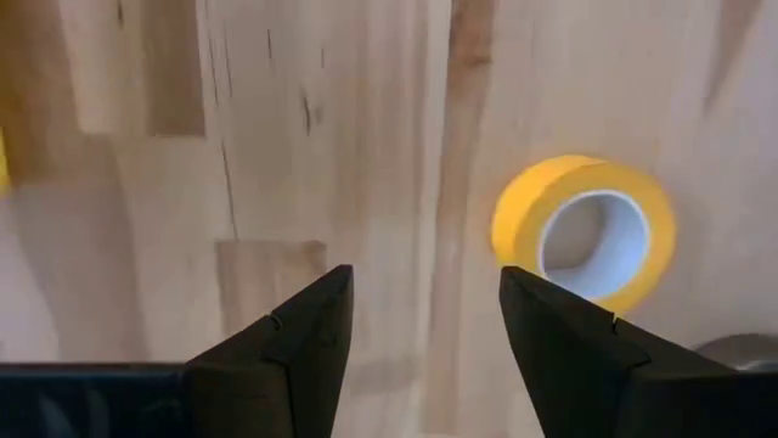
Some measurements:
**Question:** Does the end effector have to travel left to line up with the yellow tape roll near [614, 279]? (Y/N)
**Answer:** N

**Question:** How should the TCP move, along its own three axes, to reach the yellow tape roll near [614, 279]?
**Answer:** right 3.3 inches, then down 0.9 inches, then forward 2.0 inches

